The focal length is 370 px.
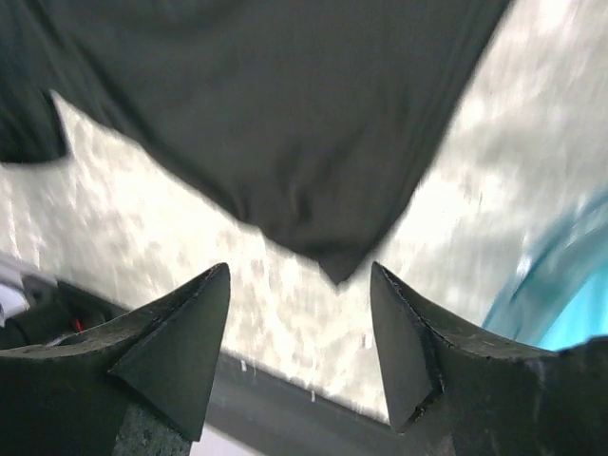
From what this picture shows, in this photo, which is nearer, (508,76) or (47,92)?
(508,76)

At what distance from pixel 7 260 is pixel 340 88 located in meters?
0.624

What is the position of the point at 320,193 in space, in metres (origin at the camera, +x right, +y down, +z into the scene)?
(0.006, -0.024, 0.267)

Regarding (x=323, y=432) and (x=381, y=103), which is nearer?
(x=381, y=103)

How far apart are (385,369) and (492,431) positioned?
0.210 feet

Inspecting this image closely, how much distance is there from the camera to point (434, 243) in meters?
0.239

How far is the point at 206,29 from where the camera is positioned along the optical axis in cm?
27.1

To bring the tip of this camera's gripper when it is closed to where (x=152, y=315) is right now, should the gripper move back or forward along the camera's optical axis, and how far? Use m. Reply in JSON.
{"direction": "back", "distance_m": 0.056}

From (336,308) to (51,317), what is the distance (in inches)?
16.06

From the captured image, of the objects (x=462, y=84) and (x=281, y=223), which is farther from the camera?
(x=281, y=223)

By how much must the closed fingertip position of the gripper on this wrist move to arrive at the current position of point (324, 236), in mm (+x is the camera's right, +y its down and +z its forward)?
(15, -11, 128)

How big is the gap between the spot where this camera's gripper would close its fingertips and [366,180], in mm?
117

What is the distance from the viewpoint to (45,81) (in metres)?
0.384

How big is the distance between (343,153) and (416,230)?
0.070m

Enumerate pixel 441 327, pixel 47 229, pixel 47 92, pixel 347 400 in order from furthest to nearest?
pixel 47 229 → pixel 47 92 → pixel 347 400 → pixel 441 327

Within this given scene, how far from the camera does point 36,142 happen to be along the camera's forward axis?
1.399ft

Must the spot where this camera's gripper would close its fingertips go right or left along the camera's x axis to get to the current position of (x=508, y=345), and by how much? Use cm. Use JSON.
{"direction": "right", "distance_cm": 4.3}

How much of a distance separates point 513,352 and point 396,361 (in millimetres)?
42

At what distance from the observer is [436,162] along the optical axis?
0.731ft

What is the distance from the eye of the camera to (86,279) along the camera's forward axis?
0.479 metres

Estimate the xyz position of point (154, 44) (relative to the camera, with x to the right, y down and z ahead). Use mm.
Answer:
(-127, -147, 299)

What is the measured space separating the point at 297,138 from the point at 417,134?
3.29 inches

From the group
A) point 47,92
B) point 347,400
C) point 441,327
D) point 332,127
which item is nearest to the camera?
point 441,327

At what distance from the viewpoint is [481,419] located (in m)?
0.056

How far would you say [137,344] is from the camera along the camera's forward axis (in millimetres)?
74

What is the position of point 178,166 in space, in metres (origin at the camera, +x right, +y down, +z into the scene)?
(-0.118, -0.053, 0.330)

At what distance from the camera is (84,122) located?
37.7cm
